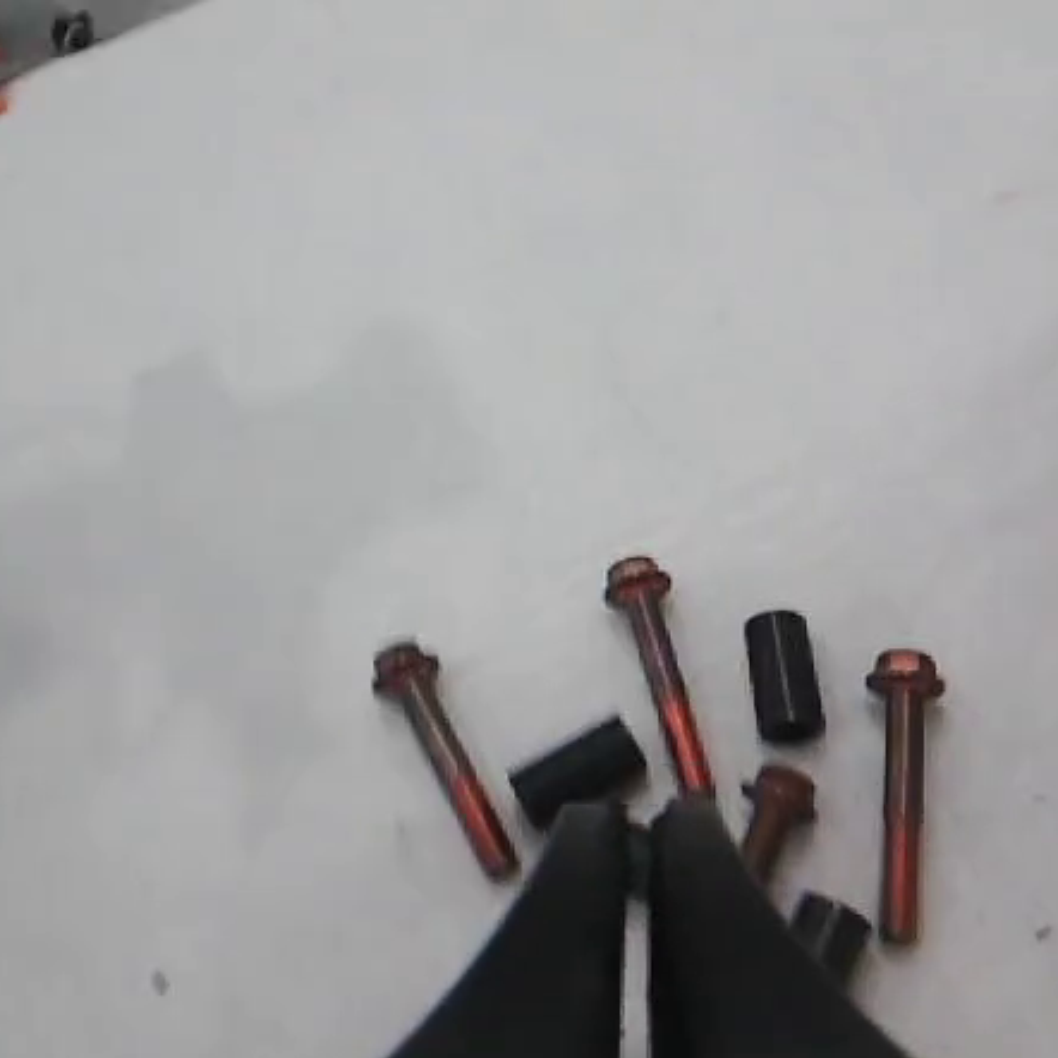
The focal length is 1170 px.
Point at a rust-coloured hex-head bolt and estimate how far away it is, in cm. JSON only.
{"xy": [405, 671], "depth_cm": 33.4}
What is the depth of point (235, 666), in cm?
36.5
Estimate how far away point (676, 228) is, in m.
0.443
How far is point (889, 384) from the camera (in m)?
0.379
